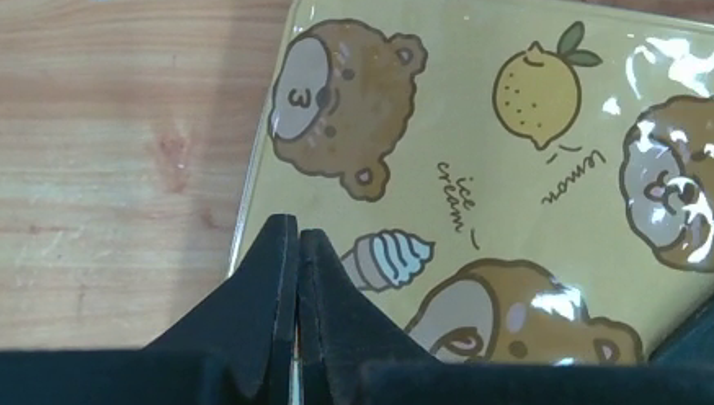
If I'm looking through this camera, how far away is the surface at (124, 18) (cm)? A rough figure will do. Tell me briefly.
It's roughly 30 centimeters from the lens.
What distance is the surface at (546, 87) from the camera at (cm)? A rough figure will do. Tell me briefly.
Around 23 centimeters.
What's the camera-distance offset of the surface at (98, 335) beyond the surface at (507, 175) (cm)? A rough figure will do. Tell me briefly.
Just about 8 centimeters.
Please report the distance between the lens and the surface at (513, 123). [cm] A rough figure will do. Tell me briefly.
I'd estimate 23 centimeters.
What's the camera's distance to the surface at (564, 110) (cm)? A rough figure will do. Tell me briefly.
Approximately 23 centimeters.
Tell me the distance from the viewpoint to the surface at (26, 85). [cm] A rough figure will do. Tell me briefly.
Approximately 30 centimeters.
